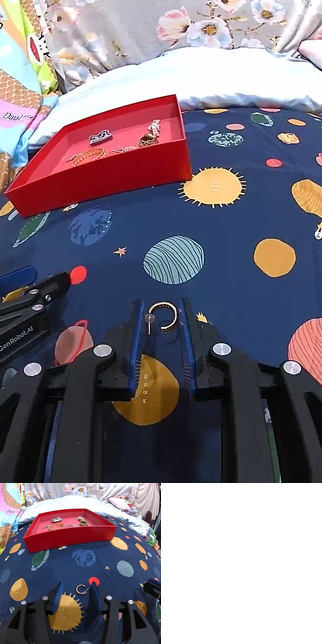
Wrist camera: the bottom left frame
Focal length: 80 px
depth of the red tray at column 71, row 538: 17.2 centimetres.
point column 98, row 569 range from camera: 14.9 centimetres.
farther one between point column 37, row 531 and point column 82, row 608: Point column 37, row 531.
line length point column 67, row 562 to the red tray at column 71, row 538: 6.0 centimetres.
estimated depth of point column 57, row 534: 15.1 centimetres.
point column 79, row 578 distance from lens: 13.4 centimetres.
